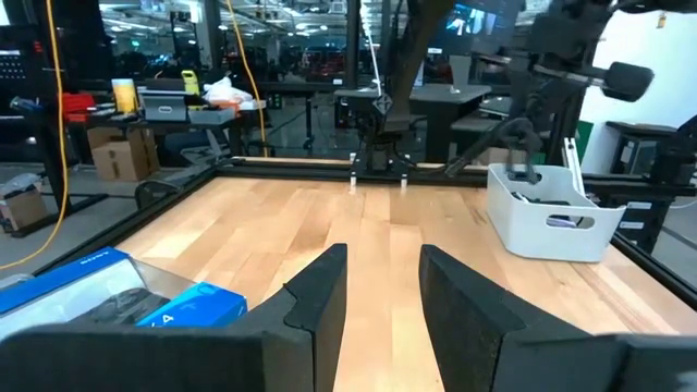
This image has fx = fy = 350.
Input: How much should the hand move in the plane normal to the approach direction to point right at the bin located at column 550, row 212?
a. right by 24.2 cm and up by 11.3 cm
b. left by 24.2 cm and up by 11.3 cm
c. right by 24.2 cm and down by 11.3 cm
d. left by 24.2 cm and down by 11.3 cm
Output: c. right by 24.2 cm and down by 11.3 cm
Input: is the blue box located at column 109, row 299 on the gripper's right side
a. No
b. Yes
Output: a. No
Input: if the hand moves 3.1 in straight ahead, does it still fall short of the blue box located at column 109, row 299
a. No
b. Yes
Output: b. Yes
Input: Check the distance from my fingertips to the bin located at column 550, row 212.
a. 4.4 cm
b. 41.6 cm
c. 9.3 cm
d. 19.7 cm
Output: b. 41.6 cm
